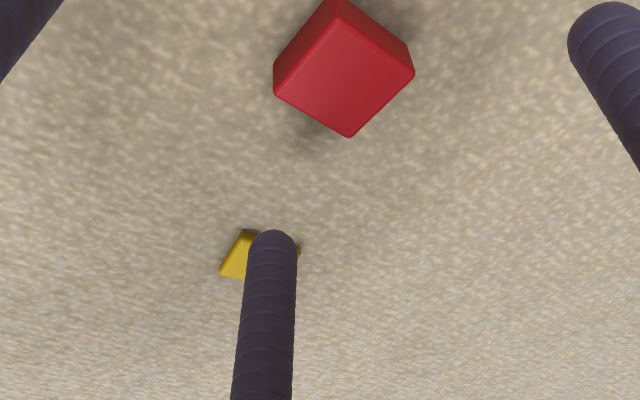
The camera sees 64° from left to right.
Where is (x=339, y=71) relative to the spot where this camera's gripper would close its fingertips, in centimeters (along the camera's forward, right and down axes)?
(1.4, 0.4, -0.6)

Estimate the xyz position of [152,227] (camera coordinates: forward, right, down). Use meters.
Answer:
(0.225, -0.073, 0.012)

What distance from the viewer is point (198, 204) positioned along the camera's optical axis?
0.22 metres

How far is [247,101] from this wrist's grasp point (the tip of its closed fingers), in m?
0.05

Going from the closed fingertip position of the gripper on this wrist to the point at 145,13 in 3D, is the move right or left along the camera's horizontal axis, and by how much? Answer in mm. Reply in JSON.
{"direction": "left", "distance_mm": 54}

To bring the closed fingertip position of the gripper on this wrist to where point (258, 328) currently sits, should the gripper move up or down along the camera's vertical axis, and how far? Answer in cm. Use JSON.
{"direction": "down", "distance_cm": 6.9}

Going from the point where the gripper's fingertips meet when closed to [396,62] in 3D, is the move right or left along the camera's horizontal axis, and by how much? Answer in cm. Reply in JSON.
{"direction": "right", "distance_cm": 2.0}

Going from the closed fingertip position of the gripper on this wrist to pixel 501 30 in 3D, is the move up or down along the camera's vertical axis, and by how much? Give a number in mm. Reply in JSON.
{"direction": "up", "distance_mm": 22}

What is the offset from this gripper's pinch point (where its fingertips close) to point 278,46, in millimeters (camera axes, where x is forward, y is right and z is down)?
(27, -15, -17)

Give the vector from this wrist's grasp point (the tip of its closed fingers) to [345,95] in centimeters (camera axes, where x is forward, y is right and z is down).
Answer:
(2.1, 0.6, 0.0)

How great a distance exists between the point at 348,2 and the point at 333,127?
0.124ft

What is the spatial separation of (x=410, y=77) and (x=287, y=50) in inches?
1.52

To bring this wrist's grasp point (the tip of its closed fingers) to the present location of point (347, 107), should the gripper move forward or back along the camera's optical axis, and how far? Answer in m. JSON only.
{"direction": "forward", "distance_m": 0.024}

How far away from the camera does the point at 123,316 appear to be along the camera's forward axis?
0.905 feet

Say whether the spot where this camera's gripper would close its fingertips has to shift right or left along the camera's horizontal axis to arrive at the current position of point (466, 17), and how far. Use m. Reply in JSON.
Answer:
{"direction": "right", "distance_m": 0.044}

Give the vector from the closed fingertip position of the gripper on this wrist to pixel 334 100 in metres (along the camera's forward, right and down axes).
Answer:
(0.022, 0.002, 0.001)

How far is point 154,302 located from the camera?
268mm

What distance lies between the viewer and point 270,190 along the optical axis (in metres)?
0.21

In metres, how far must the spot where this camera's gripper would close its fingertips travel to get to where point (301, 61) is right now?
0.02
